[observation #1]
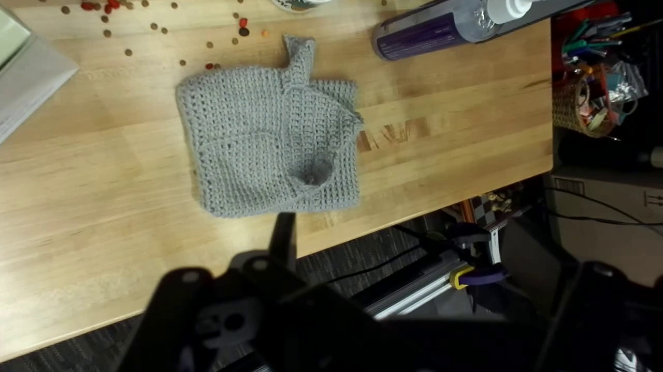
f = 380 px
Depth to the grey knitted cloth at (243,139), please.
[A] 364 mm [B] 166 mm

A

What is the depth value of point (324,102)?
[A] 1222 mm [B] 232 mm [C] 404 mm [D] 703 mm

C

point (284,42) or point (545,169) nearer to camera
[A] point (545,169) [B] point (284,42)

B

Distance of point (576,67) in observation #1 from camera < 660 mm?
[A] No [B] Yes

A

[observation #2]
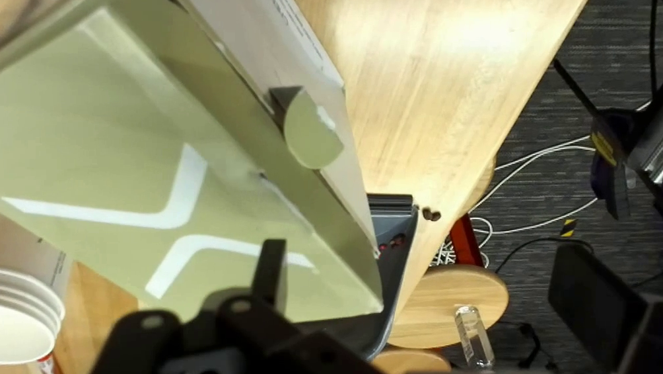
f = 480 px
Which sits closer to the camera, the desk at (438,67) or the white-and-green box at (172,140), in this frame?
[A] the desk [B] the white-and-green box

B

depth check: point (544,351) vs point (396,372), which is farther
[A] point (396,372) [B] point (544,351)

B

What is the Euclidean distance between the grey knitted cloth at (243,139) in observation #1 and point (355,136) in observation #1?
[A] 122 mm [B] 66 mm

A

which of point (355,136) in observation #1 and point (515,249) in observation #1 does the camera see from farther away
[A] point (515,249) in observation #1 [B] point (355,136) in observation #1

B

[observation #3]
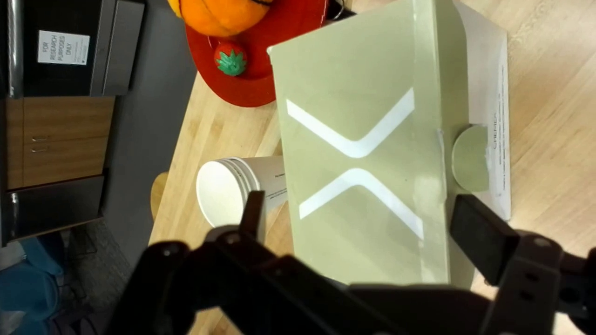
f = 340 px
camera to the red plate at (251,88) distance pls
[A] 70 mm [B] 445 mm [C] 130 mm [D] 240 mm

B

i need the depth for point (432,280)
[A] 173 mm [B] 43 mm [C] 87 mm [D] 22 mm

A

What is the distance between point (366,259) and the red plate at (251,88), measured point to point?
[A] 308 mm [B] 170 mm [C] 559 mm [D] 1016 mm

A

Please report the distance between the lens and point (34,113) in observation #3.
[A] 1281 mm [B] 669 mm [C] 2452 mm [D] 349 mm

C

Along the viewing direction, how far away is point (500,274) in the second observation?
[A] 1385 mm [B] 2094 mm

B

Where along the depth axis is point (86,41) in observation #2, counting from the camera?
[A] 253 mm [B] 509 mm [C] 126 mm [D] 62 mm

C

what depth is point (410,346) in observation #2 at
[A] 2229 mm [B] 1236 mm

B

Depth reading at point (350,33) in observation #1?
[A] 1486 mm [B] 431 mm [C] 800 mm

B

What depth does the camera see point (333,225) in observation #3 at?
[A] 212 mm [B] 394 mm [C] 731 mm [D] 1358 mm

A

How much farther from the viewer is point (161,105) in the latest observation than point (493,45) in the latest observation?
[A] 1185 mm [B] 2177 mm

B

